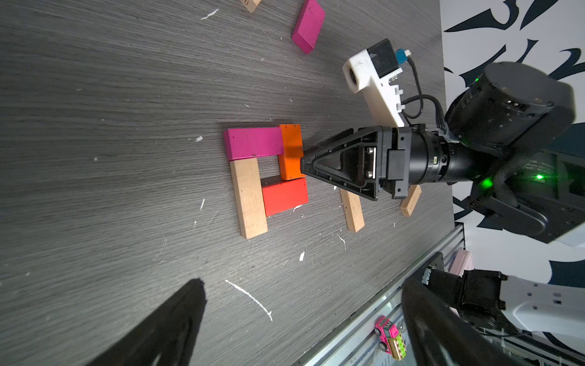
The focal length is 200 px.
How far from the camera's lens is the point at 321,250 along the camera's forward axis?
283 millimetres

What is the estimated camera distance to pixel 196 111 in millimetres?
191

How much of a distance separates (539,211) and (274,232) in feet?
0.856

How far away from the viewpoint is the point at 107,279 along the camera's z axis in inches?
5.91

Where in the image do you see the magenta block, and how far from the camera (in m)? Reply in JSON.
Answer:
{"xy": [253, 143], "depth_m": 0.209}

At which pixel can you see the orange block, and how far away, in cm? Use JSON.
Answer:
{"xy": [291, 152], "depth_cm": 23.9}

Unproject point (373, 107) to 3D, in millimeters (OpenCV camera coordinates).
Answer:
(83, -71, 225)

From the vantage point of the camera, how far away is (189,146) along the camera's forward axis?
187 mm

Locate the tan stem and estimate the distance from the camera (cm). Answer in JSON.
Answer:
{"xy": [249, 196], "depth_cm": 20.5}

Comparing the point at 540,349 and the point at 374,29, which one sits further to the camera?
the point at 540,349

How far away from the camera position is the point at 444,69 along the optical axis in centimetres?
66.4

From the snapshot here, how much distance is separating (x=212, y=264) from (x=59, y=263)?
0.101 meters

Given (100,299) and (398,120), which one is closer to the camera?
(100,299)

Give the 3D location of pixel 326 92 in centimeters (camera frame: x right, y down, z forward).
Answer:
(4.2, -11.3, 29.7)

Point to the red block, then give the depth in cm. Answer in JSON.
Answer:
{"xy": [284, 194], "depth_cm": 23.2}

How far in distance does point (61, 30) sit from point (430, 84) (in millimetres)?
668

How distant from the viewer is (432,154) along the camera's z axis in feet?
0.694

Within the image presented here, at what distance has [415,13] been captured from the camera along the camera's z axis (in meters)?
0.495

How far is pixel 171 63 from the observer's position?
179 millimetres

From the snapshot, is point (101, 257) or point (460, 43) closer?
point (101, 257)

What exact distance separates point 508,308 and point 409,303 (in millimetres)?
413
